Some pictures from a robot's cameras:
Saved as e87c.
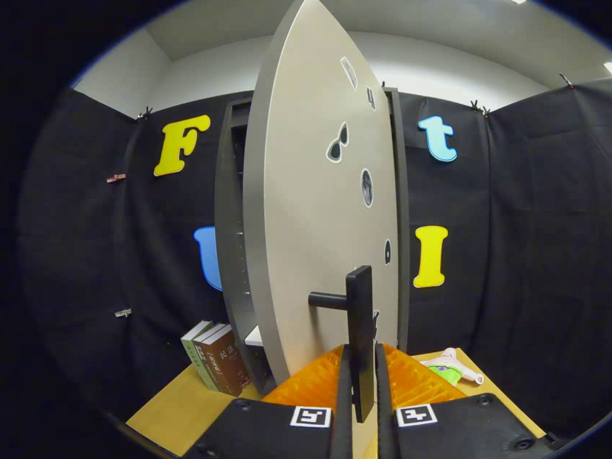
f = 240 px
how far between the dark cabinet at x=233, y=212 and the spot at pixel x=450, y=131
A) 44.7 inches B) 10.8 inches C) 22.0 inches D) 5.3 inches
A)

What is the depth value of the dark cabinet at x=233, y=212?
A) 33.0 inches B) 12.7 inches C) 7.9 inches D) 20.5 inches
D)

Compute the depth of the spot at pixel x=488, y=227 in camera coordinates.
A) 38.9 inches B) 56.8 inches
A)

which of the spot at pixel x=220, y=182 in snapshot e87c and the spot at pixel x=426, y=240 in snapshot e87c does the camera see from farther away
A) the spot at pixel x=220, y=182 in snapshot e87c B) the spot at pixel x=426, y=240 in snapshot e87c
B)

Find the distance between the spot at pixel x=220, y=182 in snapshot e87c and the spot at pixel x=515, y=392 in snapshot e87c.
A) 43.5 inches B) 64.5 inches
B)

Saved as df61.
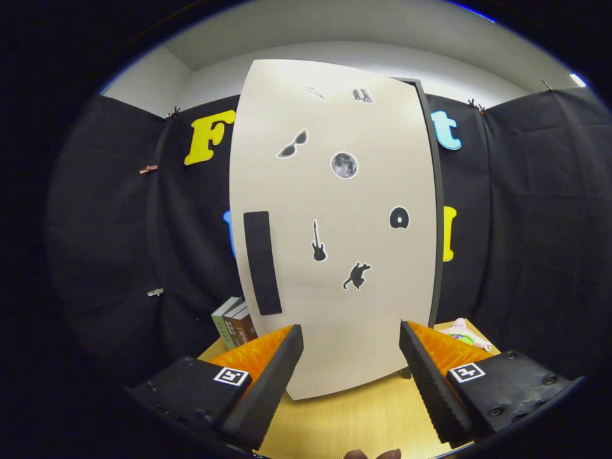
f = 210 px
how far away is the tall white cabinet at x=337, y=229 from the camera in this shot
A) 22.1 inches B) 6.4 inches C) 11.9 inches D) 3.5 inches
C)

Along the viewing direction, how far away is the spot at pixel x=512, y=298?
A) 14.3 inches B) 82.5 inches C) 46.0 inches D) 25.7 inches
D)

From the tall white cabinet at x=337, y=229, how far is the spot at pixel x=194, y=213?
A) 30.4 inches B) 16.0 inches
A)

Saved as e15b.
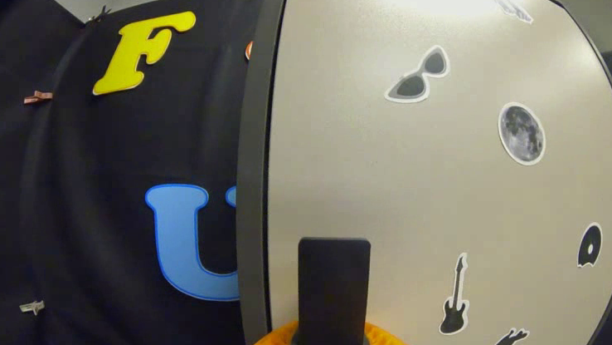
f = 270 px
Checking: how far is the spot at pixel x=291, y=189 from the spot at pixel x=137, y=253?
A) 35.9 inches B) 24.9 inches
B)

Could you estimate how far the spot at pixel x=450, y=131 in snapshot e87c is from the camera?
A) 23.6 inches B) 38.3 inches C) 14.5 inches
B)

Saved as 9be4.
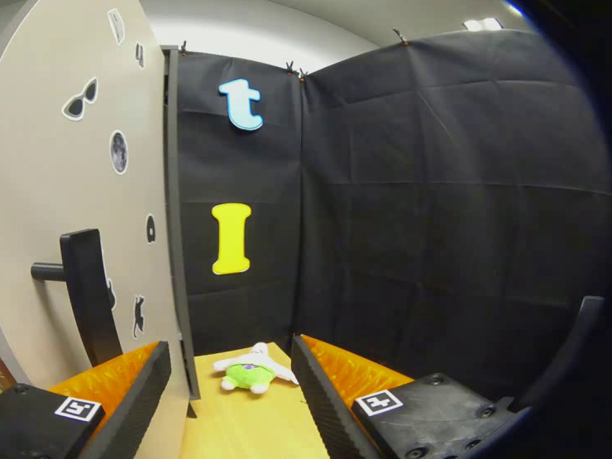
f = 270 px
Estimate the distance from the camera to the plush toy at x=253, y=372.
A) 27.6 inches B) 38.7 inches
A)

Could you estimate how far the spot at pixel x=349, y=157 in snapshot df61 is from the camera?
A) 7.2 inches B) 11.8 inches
B)

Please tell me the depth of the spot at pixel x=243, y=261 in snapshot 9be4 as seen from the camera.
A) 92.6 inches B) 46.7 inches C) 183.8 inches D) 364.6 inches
B)

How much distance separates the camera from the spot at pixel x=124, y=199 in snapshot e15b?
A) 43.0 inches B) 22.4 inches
B)

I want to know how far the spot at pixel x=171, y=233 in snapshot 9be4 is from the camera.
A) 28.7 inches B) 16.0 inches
B)

